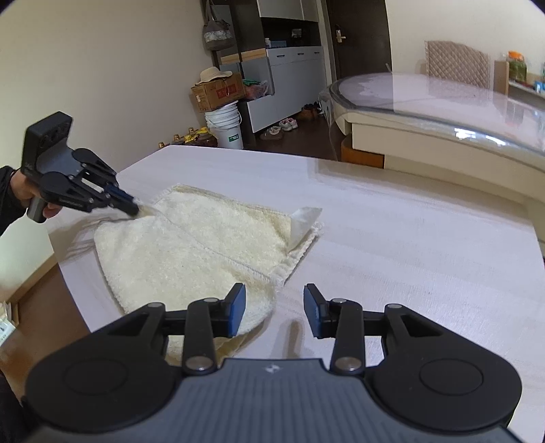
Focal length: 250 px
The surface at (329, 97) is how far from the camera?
About 15.8 inches
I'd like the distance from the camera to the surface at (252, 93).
About 81.5 inches
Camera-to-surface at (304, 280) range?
About 8.2 inches
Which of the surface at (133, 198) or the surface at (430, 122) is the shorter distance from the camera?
The surface at (430, 122)
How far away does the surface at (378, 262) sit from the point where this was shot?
About 8.2 inches
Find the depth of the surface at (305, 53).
About 95.4 inches
